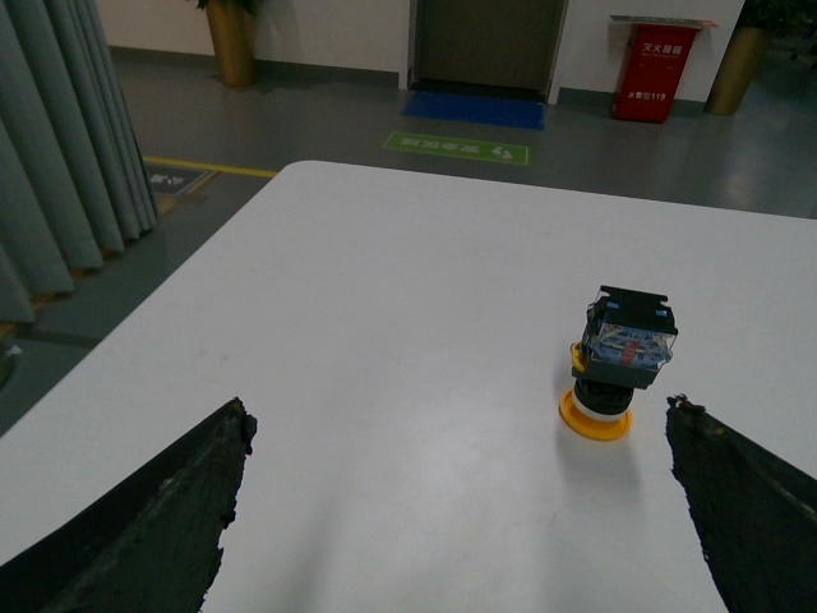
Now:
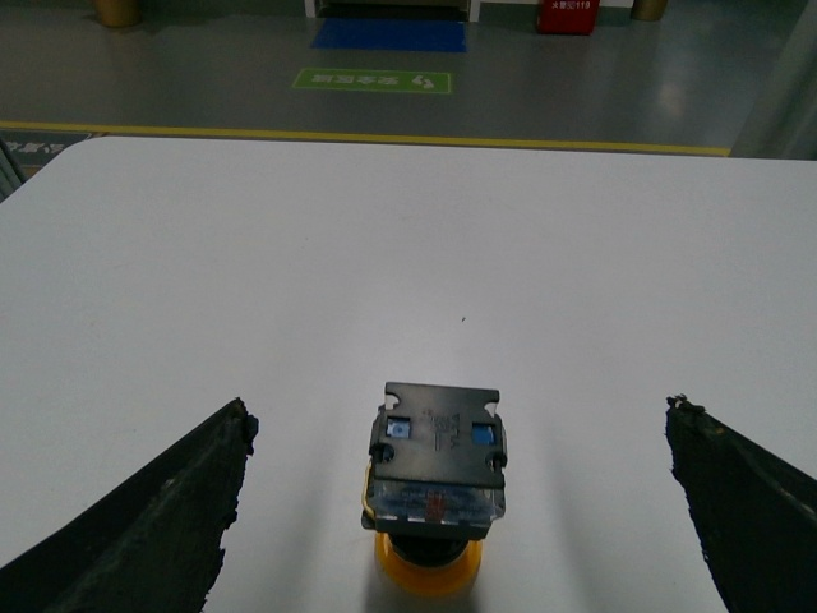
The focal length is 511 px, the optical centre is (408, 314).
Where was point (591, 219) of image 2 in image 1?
[690, 249]
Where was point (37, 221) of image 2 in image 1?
[262, 209]
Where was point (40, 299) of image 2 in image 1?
[279, 257]
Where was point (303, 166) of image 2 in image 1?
[453, 192]
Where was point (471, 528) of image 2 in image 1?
[647, 372]
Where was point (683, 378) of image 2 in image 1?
[770, 356]
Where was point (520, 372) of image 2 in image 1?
hidden
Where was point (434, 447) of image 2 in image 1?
[633, 313]
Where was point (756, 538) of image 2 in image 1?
on the gripper
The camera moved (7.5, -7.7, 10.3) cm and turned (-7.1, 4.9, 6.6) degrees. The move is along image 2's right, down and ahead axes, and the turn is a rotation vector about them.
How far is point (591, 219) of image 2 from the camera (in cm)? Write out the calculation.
Same point in image 1: (690, 249)
Lens distortion: small
Corrected for the turn = (690, 249) rotated by (7.1, -4.9, -6.6) degrees = (630, 158)
Parallax in y = 158 - 219 = -61 px
Pixels from centre = 158 - 314 = -156 px
Depth = (focal length × move down - pixels from centre × move ahead) / parallax = (511 × (-7.7) - (-156) × 10.3) / (-61) = (-3934.7 - (-1606.8)) / (-61) = -2327.9 / (-61) = 38.2 cm
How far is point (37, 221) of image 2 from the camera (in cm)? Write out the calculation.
Same point in image 1: (262, 209)
Lens distortion: small
Corrected for the turn = (262, 209) rotated by (7.1, -4.9, -6.6) degrees = (192, 158)
Parallax in x = 192 - 37 = 155 px
Pixels from centre = 192 - 408 = -216 px
Depth = (focal length × move right - pixels from centre × move ahead) / parallax = (511 × 7.5 - (-216) × 10.3) / 155 = (3832.5 - (-2224.8)) / 155 = 6057.3 / 155 = 39.1 cm
